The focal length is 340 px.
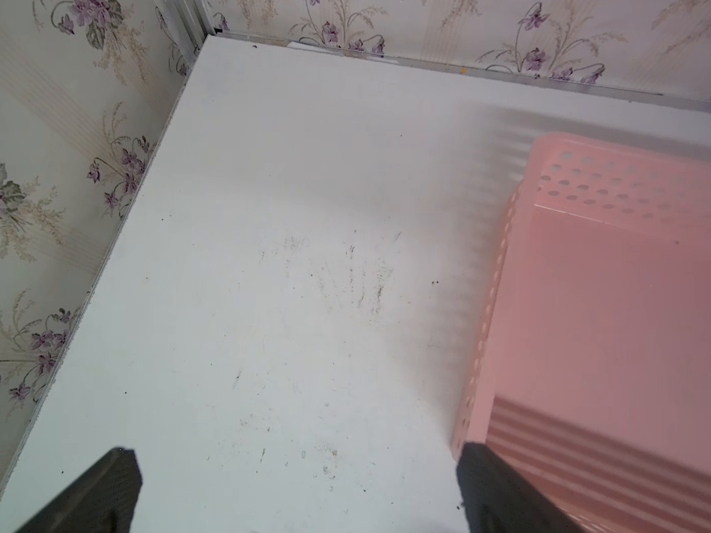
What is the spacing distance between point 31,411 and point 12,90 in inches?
12.76

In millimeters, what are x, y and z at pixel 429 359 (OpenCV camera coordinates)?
(63, 79, 322)

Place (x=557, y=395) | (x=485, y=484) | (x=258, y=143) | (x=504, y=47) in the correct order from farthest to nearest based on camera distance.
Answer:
(x=504, y=47), (x=258, y=143), (x=557, y=395), (x=485, y=484)

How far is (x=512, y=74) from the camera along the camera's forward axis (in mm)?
426

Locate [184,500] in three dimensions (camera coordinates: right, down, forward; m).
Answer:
(-0.153, 0.196, 0.282)

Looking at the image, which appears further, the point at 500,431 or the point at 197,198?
the point at 197,198

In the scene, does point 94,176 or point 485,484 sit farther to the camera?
point 94,176

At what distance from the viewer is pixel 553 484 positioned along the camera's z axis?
296 mm

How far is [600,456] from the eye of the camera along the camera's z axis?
30.3 centimetres

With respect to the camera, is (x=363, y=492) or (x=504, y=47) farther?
(x=504, y=47)

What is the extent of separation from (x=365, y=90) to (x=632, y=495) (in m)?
0.420

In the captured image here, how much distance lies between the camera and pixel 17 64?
25.5 cm

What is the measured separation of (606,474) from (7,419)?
568mm

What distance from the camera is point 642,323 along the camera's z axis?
33.3 centimetres

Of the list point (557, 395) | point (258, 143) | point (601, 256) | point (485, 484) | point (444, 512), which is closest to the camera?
point (485, 484)

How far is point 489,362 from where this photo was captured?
247 millimetres

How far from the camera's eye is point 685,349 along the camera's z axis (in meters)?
0.328

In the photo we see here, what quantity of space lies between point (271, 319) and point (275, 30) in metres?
0.358

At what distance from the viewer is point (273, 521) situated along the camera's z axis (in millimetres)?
280

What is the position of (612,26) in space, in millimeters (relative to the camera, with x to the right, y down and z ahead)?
(241, -216, 375)

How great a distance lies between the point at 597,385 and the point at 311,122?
1.179ft

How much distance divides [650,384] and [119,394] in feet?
1.541

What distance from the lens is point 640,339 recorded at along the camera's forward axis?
1.081 feet
